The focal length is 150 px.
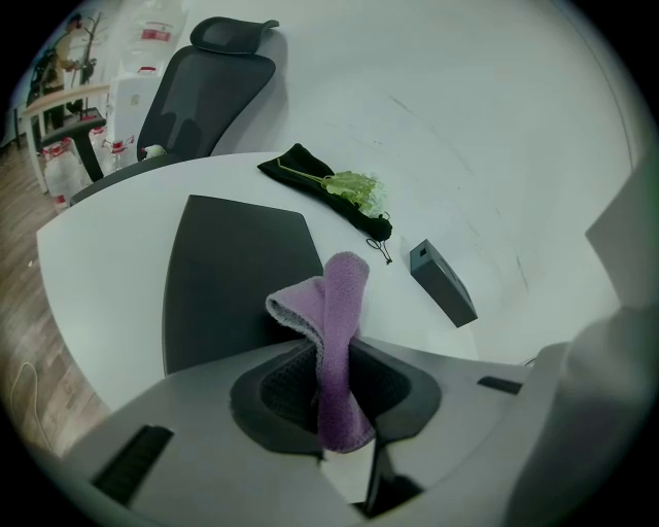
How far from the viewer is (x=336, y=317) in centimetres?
9.7

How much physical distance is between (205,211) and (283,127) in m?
0.482

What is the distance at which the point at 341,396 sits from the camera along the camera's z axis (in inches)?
3.23

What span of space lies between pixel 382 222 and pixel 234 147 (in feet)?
2.095

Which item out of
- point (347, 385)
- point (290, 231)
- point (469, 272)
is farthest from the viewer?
point (469, 272)

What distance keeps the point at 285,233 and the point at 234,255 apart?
0.070m

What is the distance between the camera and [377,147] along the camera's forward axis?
15.23 inches

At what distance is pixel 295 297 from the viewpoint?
0.105 meters

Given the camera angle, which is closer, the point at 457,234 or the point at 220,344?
the point at 220,344

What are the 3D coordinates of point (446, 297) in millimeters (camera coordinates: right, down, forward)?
(314, 92, 361)

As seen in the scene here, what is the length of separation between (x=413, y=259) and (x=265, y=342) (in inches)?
17.10

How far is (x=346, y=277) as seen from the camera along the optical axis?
0.106 metres

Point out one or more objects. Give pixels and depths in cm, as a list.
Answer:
- black notebook (232, 273): 12.1 cm
- purple cloth (338, 310): 9.9 cm

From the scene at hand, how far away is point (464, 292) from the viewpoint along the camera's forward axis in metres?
0.391

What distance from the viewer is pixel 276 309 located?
0.105 m

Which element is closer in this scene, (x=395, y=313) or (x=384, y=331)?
(x=384, y=331)

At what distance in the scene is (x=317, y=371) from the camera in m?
0.089

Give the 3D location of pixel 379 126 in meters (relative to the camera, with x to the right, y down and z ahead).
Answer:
(0.140, -0.397, 0.349)
